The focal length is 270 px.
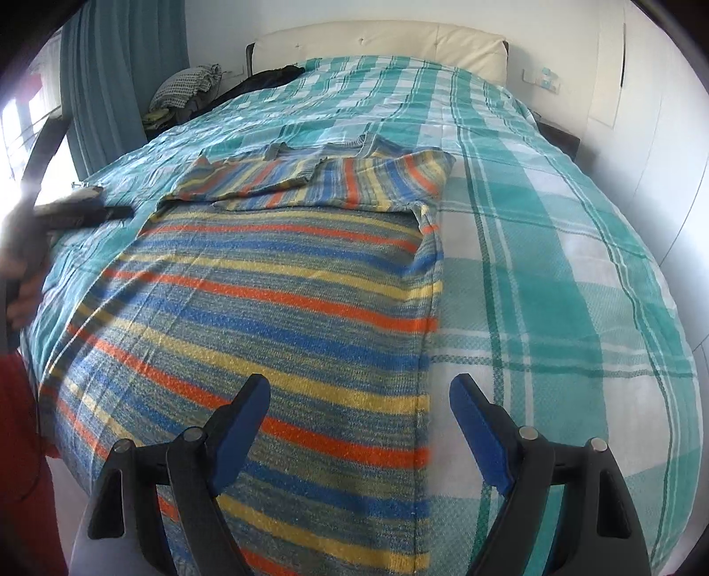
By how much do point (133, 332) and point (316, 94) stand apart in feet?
4.23

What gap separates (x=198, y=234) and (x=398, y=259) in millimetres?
204

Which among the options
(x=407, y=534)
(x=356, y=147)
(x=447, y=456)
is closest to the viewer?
(x=407, y=534)

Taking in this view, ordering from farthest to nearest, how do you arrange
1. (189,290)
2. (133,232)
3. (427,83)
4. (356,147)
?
(427,83)
(356,147)
(133,232)
(189,290)

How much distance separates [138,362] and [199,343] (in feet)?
0.18

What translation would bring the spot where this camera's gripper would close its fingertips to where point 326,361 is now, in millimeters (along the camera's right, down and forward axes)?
(-19, -5, 19)

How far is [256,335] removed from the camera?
15.9cm

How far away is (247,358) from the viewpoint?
0.15 metres

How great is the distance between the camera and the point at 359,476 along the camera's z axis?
0.11 meters

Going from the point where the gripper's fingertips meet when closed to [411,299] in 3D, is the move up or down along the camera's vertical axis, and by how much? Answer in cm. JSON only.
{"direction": "up", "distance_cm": 4.0}

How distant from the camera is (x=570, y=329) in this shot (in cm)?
15.5

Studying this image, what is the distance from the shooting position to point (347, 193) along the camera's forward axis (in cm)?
26.4

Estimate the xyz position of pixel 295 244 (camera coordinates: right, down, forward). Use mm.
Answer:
(-51, -49, 214)

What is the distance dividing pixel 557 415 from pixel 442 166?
0.29 m

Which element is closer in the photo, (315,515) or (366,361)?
(315,515)

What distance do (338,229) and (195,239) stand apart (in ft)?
0.49

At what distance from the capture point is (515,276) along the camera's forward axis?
0.632 feet

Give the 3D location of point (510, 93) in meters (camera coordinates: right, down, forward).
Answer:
(0.802, -1.115, 0.940)

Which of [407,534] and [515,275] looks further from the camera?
[515,275]

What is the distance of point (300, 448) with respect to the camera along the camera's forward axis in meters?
0.12

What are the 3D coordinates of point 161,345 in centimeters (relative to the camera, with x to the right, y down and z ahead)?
(-13.9, 2.9, 15.4)

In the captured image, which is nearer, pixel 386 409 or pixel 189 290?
pixel 386 409

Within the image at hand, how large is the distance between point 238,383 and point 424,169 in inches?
11.63

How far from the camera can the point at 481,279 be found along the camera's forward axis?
0.628 feet

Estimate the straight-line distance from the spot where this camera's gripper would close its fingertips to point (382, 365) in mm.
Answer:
21

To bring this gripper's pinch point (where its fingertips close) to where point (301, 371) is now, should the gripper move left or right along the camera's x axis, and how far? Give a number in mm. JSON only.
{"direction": "left", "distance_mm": 32}

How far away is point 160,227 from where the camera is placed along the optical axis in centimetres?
26.4
